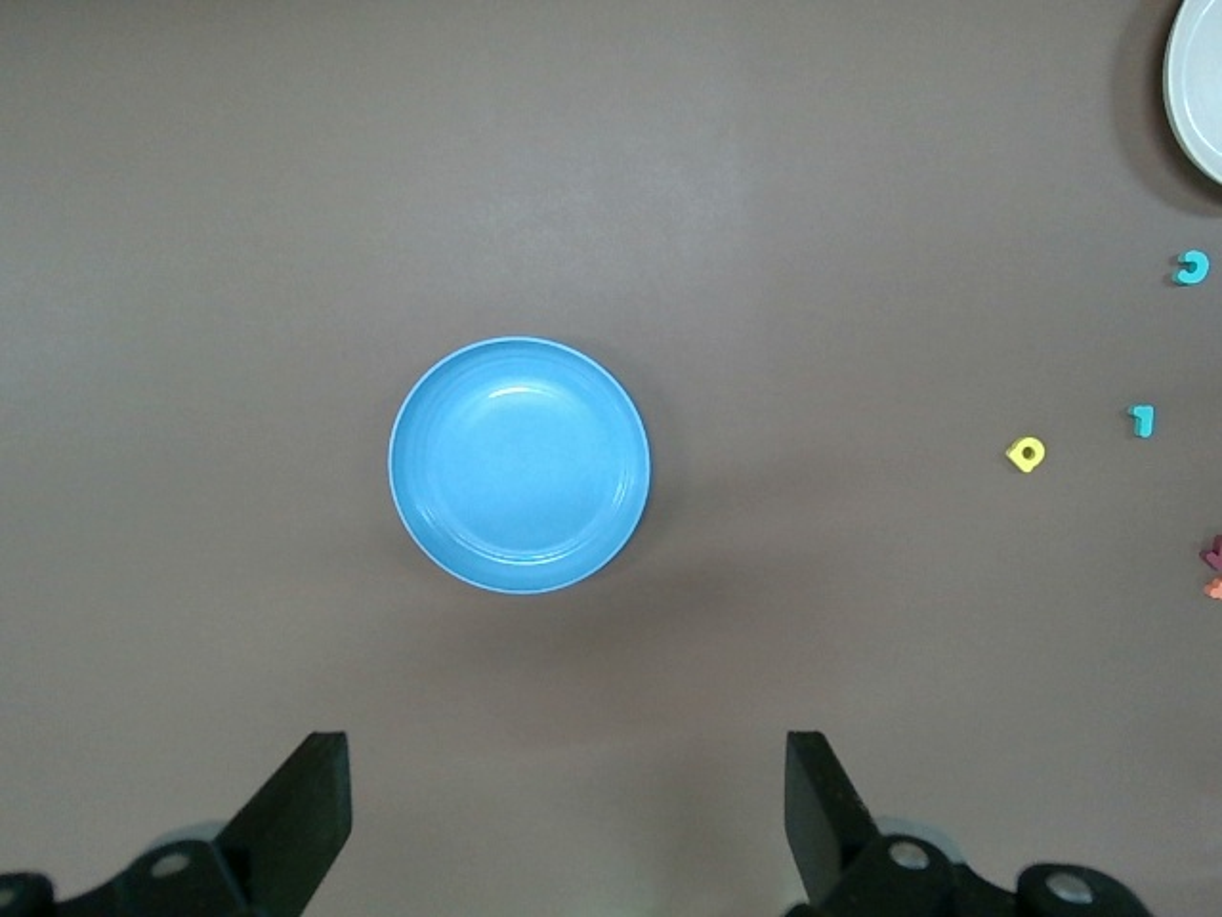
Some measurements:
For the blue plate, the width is 0.198 m.
